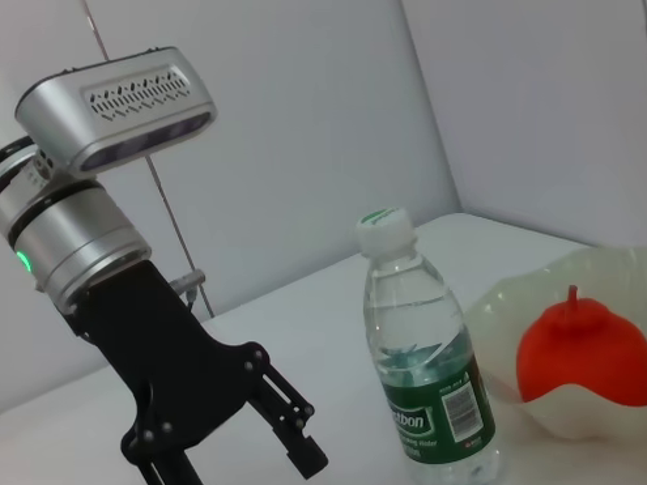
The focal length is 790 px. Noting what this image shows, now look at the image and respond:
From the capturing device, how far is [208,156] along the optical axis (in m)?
0.899

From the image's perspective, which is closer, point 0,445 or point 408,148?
point 0,445

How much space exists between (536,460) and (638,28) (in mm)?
332

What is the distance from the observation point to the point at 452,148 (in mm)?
968

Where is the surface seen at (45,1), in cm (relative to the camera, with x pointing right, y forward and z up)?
(-28.0, 80.5, 24.3)

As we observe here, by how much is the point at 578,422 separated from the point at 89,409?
0.501 m

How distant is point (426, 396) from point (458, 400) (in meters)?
0.019

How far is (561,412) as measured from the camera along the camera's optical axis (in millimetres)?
457

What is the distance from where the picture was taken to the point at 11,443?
771 mm

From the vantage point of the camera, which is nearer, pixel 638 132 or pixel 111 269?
pixel 111 269

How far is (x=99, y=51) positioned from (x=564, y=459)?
2.014ft

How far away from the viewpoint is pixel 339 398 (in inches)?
25.50

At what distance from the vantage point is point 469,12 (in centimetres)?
80.3

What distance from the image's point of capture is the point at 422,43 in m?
0.926

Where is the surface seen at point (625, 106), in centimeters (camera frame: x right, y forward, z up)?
(24.7, 64.7, 11.1)

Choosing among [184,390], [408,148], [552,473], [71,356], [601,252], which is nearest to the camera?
[184,390]

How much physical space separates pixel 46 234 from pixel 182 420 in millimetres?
114

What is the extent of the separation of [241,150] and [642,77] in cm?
45.4

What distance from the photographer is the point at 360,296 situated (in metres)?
0.835

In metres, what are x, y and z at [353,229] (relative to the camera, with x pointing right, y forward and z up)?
(0.037, 0.981, 0.016)

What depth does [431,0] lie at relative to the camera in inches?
34.05

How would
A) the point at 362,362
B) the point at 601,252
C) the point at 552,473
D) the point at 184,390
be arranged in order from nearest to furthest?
the point at 184,390 → the point at 552,473 → the point at 601,252 → the point at 362,362
